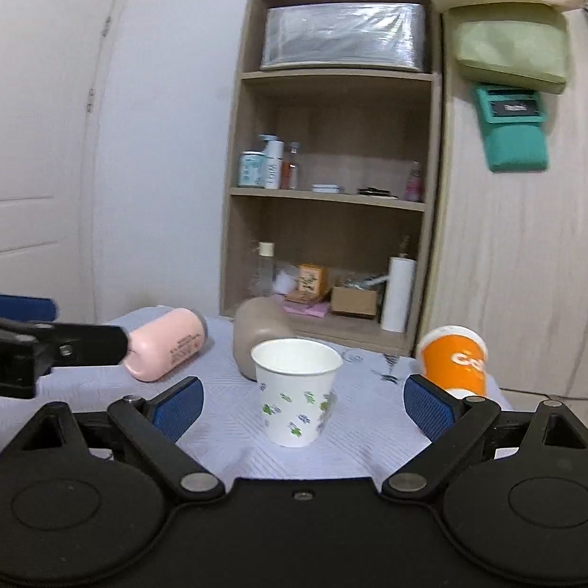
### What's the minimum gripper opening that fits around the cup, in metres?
About 0.063 meters, judging by the image.

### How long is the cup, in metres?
It measures roughly 0.100 meters.

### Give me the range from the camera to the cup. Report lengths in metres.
Around 0.277 meters.

